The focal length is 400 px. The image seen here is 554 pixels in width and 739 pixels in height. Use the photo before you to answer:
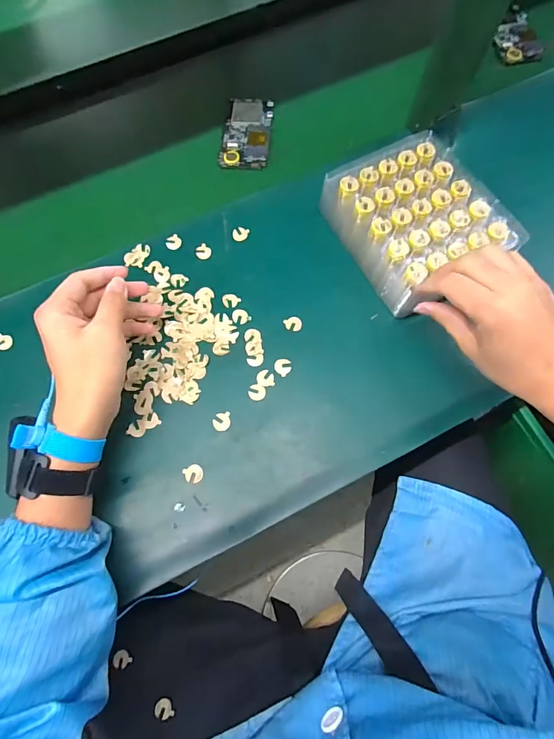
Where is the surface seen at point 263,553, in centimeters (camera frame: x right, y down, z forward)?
(-3.6, 48.3, 104.5)

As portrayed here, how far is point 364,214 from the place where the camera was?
432 mm

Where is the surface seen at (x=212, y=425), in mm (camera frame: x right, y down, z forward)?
(-67, 57, 405)

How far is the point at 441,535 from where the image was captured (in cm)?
50.3

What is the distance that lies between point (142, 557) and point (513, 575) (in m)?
0.420

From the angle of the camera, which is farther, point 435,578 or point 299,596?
point 299,596

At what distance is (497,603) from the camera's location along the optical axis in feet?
1.496

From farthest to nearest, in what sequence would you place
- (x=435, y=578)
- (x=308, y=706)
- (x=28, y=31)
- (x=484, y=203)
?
1. (x=28, y=31)
2. (x=435, y=578)
3. (x=484, y=203)
4. (x=308, y=706)

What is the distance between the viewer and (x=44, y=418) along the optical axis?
327 millimetres

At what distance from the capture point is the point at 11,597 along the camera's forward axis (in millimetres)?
276

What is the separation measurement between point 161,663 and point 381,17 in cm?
108.7

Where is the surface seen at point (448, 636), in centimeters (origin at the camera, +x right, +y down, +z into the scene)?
(17.6, 27.4, 41.5)

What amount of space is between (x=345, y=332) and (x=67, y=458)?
0.982 ft

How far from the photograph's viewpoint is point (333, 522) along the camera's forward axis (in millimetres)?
1094

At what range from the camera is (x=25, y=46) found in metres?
0.828

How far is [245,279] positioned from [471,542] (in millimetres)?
417

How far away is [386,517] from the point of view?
1.838ft

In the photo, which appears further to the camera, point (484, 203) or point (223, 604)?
point (223, 604)

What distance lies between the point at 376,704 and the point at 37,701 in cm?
25.7

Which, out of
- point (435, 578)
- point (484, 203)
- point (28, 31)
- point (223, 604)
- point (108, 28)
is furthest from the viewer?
point (108, 28)

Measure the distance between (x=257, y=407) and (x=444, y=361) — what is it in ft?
0.657

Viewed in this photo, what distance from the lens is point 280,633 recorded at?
20.48 inches
